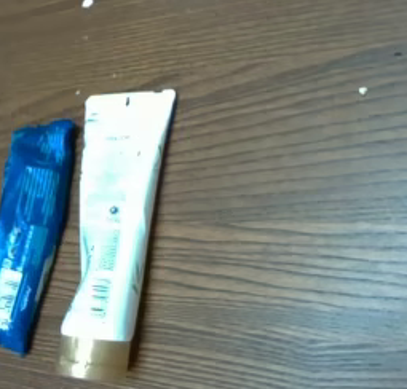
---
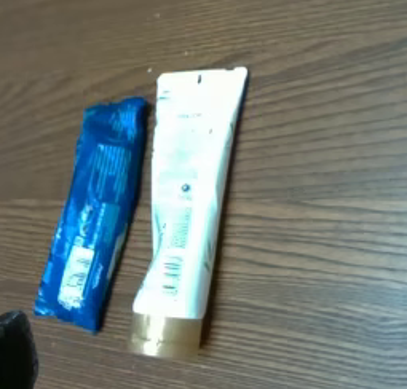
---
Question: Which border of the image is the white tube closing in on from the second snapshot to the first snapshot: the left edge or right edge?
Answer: left edge

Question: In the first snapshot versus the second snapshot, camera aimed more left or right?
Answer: right

